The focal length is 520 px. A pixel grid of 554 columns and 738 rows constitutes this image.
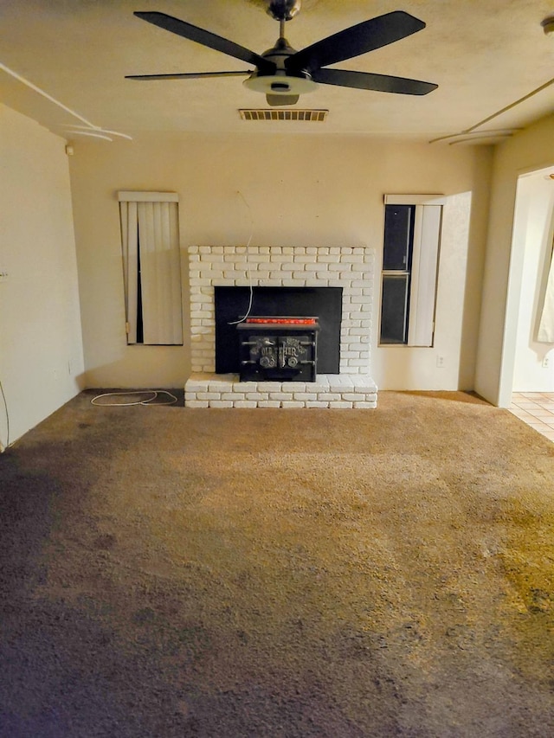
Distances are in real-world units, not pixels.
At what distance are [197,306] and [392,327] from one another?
1875 mm

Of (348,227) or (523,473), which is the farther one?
(348,227)

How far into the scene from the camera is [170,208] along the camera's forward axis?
15.6 feet

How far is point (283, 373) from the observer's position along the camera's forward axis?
4539 millimetres

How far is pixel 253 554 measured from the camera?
2.34 metres

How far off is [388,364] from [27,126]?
3.64 m

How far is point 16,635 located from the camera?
1.85 m

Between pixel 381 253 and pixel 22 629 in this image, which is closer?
pixel 22 629

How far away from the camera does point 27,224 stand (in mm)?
3891

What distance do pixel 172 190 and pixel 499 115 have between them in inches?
108

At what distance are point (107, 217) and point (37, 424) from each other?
1.98 m

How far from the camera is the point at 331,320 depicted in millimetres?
4746

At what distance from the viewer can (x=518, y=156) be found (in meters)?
4.22

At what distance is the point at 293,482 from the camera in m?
3.07

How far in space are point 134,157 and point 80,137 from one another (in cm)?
47

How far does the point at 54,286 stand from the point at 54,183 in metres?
0.87

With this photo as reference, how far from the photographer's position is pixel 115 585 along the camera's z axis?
2.13 meters

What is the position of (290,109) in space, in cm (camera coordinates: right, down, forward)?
(10, -185, 369)

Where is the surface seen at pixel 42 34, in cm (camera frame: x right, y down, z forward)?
(-106, -152, 235)

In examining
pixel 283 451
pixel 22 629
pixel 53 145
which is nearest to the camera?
pixel 22 629

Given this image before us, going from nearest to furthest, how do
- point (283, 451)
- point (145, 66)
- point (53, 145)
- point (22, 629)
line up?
point (22, 629) < point (145, 66) < point (283, 451) < point (53, 145)

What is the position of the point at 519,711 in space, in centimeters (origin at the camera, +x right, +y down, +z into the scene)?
(73, 103, 156)

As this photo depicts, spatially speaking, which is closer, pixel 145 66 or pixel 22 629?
pixel 22 629
